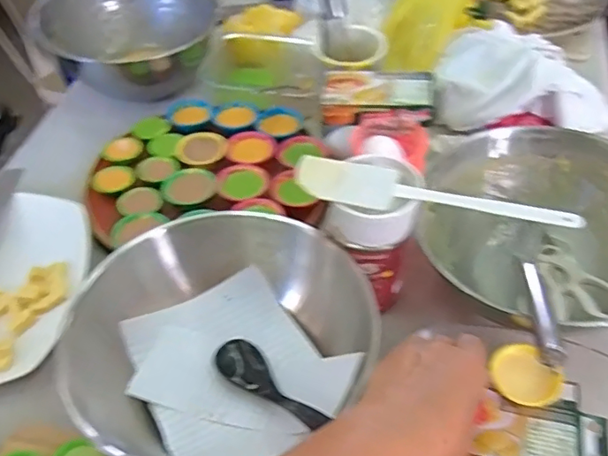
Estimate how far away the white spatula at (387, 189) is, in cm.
44.5
